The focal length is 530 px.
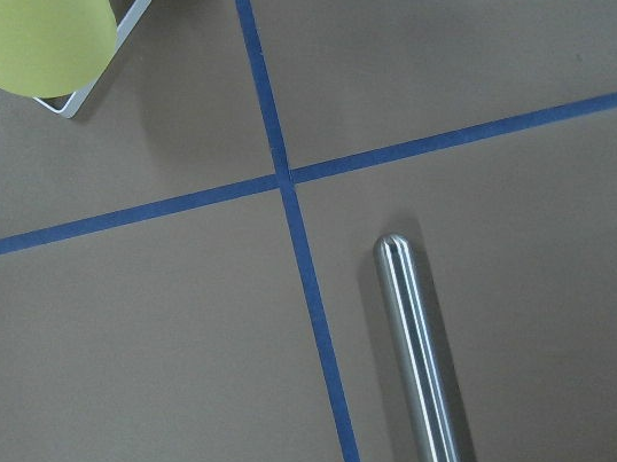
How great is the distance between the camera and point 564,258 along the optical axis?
345 millimetres

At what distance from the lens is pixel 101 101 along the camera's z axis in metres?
0.348

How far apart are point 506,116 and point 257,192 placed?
0.553 feet

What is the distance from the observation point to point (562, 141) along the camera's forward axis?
34.8 centimetres

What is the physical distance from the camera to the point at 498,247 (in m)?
0.345

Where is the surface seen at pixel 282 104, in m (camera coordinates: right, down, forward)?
(-0.017, -0.082, 0.348)

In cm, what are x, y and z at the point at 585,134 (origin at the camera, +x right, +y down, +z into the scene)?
(17.9, -6.2, 34.8)

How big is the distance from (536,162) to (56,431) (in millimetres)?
355

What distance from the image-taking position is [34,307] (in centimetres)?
34.3

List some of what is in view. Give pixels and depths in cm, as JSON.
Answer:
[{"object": "steel rod", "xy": [424, 380], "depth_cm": 32.7}]

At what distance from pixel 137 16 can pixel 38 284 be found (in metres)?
0.186

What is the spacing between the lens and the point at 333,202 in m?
0.346

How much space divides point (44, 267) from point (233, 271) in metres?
0.123

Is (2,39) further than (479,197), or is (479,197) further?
(479,197)

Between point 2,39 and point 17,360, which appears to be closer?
point 2,39

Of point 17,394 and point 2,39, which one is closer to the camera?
point 2,39

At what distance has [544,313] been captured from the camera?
1.127 feet

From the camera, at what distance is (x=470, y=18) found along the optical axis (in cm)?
35.0
